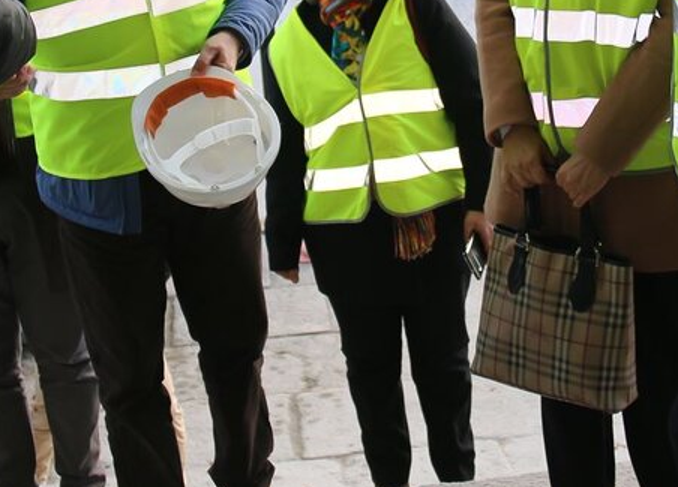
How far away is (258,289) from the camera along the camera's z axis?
3583 millimetres

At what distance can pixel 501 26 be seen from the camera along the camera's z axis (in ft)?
11.4

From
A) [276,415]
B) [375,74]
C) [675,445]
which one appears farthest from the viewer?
[276,415]

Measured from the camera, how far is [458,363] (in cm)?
438

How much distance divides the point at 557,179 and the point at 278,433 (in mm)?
3271

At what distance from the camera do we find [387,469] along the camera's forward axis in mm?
4508

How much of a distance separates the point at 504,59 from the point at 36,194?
1.42 metres

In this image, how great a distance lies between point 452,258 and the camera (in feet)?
14.2

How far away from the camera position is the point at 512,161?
340 cm

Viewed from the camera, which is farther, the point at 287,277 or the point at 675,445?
the point at 287,277

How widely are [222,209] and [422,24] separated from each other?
3.21ft

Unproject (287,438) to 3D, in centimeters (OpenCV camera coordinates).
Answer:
(-22, 80, 626)

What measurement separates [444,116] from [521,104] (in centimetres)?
82

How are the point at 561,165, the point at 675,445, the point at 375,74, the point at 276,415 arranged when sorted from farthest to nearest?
1. the point at 276,415
2. the point at 375,74
3. the point at 561,165
4. the point at 675,445

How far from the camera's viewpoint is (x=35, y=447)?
4519 millimetres

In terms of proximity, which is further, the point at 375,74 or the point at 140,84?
the point at 375,74

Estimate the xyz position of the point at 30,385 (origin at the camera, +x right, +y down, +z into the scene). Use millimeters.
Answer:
(-1332, 615, 6497)

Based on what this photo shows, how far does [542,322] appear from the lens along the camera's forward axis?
129 inches

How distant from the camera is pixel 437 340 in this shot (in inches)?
171

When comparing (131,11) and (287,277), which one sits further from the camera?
(287,277)

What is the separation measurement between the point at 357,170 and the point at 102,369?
40.8 inches

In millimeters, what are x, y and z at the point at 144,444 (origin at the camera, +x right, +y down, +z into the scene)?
(-456, 470, 3552)

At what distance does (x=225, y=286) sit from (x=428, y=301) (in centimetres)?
93
